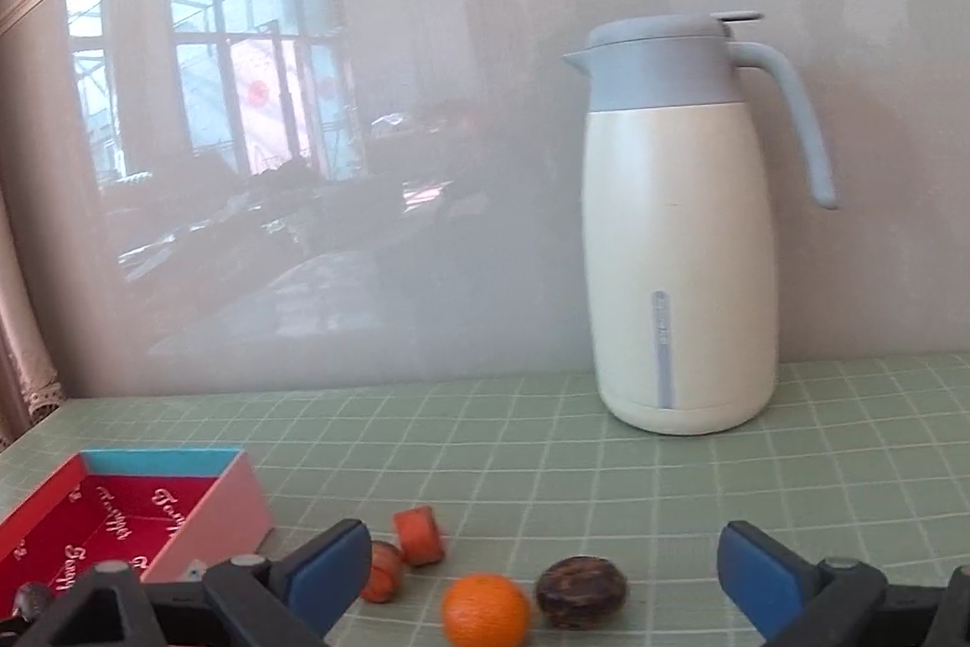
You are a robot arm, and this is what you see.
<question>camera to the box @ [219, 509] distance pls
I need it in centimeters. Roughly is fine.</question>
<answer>~31 cm</answer>
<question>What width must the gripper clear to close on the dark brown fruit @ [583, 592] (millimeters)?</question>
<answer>~41 mm</answer>
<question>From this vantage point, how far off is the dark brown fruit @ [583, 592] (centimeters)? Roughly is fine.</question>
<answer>~26 cm</answer>
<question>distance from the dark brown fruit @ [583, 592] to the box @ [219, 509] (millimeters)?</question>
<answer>~208 mm</answer>
